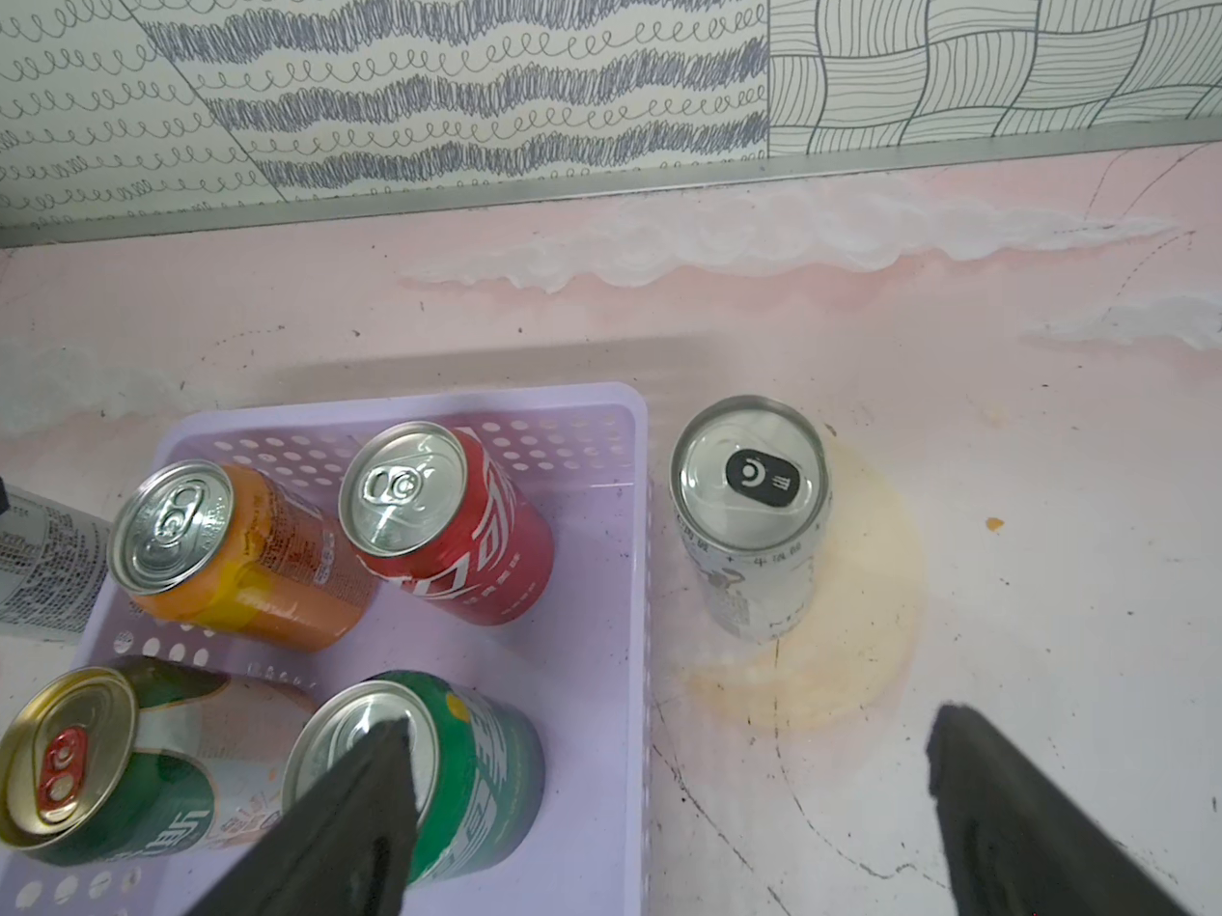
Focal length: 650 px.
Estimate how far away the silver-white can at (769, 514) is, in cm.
21.1
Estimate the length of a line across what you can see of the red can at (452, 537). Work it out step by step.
True size ≈ 11.2 cm
Endpoints: (371, 439), (517, 616)
Apparent size = √((517 - 371)² + (616 - 439)²) = 229 px
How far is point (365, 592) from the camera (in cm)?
35.3
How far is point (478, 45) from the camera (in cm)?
43.7
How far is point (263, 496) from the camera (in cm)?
28.8
